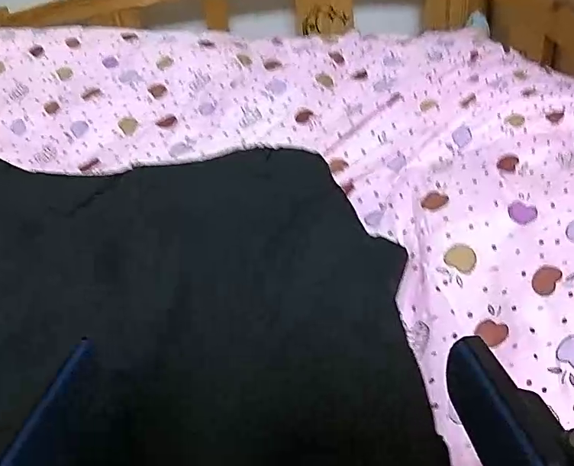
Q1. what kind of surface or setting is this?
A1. It looks like a bed with a pink sheet printed with hearts and small flowers.

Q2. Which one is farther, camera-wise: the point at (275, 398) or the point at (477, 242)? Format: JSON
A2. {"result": "point at (477, 242)"}

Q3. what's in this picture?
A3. A piece of black fabric, possibly a garment, is spread out on a patterned pink sheet, with dark gripper fingers at the lower edges.

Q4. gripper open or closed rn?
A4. Looks open, fingers wide apart

